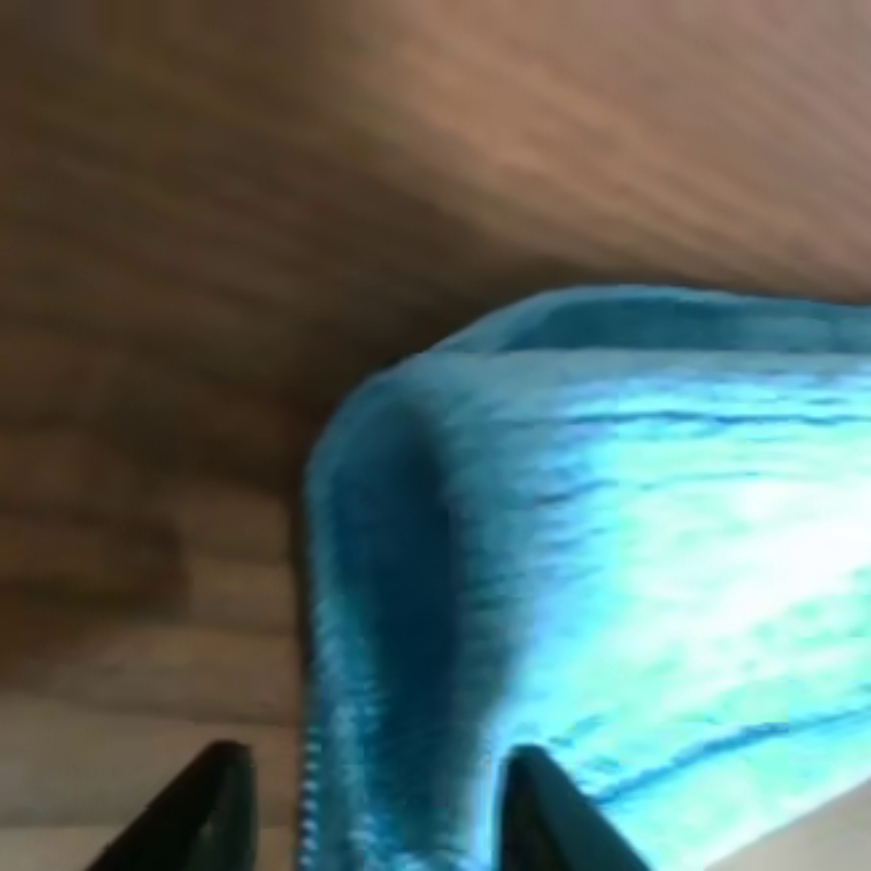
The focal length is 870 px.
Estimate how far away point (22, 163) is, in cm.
9.6
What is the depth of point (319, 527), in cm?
12.2
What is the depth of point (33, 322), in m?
0.10
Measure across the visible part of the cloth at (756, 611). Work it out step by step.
Actual span ~ 11.4 cm
Opposite edges: (756, 298), (756, 835)
Span in the image = 835 - 298 = 537 px
